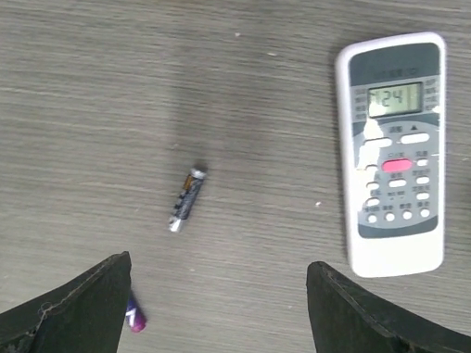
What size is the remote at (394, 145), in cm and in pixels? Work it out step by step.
Actual size: about 13.3 cm
Endpoints: (389, 37), (401, 275)
Apparent size = sqrt((401 - 389)^2 + (275 - 37)^2) = 238 px
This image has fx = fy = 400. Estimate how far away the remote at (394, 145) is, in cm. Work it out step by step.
Distance = focal length * actual size / apparent size = 400 * 13.3 / 238 = 22.4 cm
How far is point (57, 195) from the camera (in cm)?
25.9
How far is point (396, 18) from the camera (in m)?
0.212
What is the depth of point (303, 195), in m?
0.246
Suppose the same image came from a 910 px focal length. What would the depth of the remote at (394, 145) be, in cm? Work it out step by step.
Distance = focal length * actual size / apparent size = 910 * 13.3 / 238 = 50.9 cm
